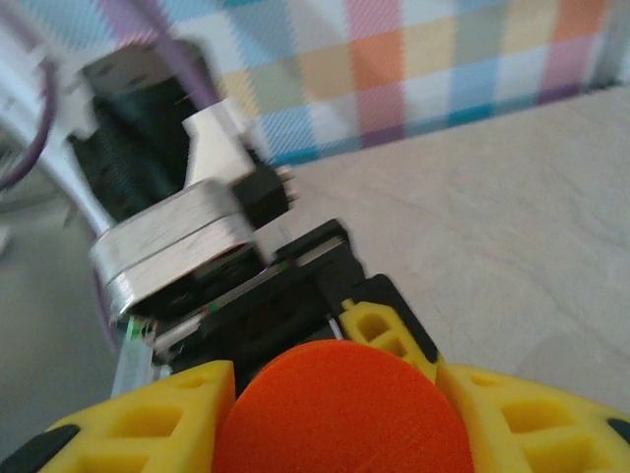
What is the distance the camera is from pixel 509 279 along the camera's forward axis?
449 mm

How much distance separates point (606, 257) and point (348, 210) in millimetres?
325

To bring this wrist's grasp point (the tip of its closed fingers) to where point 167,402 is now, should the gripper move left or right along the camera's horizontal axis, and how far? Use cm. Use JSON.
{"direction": "left", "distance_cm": 2.7}

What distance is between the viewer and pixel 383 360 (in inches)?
2.79

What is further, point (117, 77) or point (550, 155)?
point (550, 155)

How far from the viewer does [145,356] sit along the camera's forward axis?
0.473 meters

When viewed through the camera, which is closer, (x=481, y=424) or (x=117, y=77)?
(x=481, y=424)

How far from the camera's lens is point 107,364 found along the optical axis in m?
0.477

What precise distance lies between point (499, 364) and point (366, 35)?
51.8cm

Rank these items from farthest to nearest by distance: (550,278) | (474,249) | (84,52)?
(84,52) → (474,249) → (550,278)

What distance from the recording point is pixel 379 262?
0.505 meters

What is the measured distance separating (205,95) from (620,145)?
667mm

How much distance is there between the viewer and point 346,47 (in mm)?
628

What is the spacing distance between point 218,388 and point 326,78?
0.659m

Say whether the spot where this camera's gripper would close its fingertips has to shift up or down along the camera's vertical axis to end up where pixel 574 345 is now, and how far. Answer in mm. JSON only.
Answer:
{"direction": "down", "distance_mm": 72}

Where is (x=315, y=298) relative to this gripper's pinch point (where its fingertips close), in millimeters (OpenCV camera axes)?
(1, -8, 82)

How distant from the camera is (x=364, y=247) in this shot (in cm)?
52.7

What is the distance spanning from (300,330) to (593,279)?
404 millimetres

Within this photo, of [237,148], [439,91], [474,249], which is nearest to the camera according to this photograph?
[237,148]

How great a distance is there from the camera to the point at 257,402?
0.069 meters

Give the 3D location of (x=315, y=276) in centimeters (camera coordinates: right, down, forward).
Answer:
(0.2, 1.6, 16.2)

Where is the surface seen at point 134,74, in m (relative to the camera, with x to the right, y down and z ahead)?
(-0.078, -0.072, 0.170)

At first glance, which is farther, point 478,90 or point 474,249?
point 478,90

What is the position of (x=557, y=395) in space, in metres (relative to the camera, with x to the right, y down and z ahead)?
(0.044, 0.028, 0.068)

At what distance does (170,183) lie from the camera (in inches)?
7.40

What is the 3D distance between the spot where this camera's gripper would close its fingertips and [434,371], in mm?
66

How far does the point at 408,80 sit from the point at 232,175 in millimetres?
650
